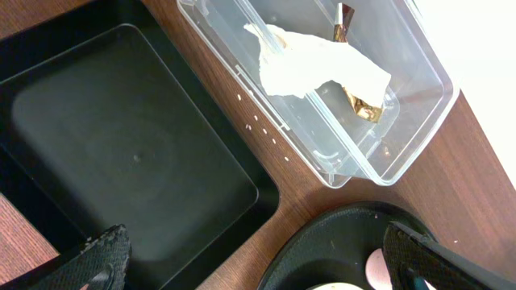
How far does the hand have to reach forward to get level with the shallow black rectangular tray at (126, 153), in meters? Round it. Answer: 0.17 meters
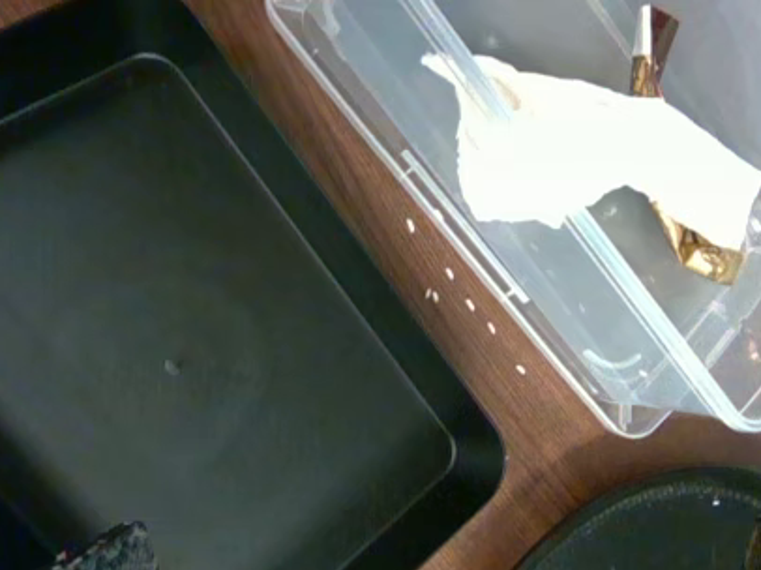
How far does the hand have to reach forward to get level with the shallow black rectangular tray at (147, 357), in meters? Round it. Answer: 0.17 meters
